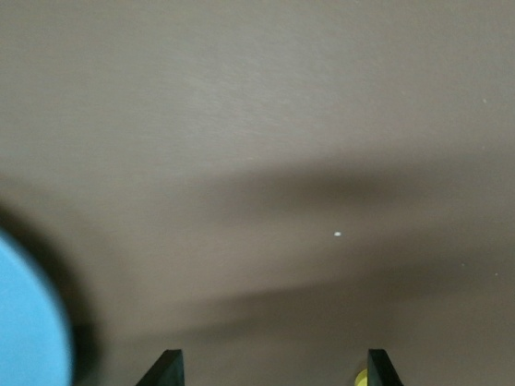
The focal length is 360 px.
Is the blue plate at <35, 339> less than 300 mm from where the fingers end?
Yes
